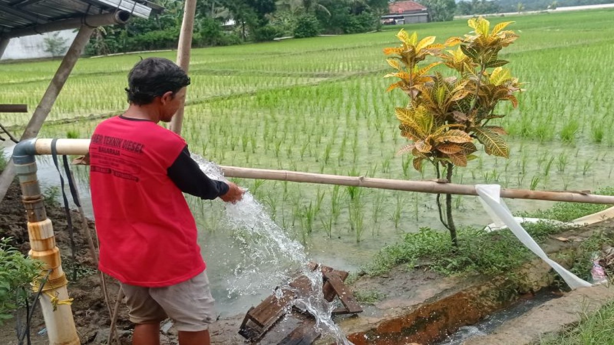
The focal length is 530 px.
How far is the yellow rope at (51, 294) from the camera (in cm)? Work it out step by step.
Edge pixels: (44, 275), (56, 309)
Real span ≈ 13.3 cm
Span in pixels = √((56 − 44)² + (309 − 275)²) = 36 px
Depth = focal length × real span ÷ span in pixels = 530 × 13.3 ÷ 36 = 195.8 cm
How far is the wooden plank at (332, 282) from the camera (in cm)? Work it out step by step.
Edge pixels: (332, 268), (332, 301)
Real span ≈ 14.9 cm
Span in pixels = 301 − 268 = 33 px
Depth = focal length × real span ÷ span in pixels = 530 × 14.9 ÷ 33 = 239.3 cm
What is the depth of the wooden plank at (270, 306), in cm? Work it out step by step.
Edge pixels: (252, 321), (293, 292)
Real span ≈ 21.8 cm
Span in pixels = √((293 − 252)² + (321 − 292)²) = 50 px
Depth = focal length × real span ÷ span in pixels = 530 × 21.8 ÷ 50 = 231.1 cm
